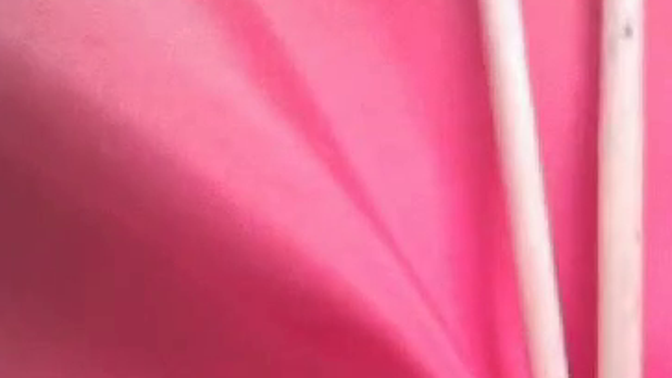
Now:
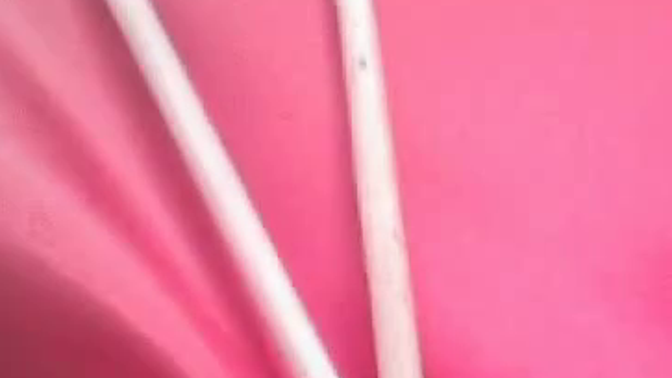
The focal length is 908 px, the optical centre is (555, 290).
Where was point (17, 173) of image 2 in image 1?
[213, 96]
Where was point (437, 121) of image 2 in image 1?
out of view
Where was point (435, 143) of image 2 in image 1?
out of view
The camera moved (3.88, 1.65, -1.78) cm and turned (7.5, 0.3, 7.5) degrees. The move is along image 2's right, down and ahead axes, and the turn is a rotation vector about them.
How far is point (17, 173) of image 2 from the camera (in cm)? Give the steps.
Same point in image 1: (213, 96)
Lens distortion: too large to triangulate
Estimated depth ≈ 16.3 cm
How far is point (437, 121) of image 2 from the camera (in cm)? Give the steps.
Same point in image 1: out of view, so can't triangulate
Estimated depth ≈ 16.3 cm
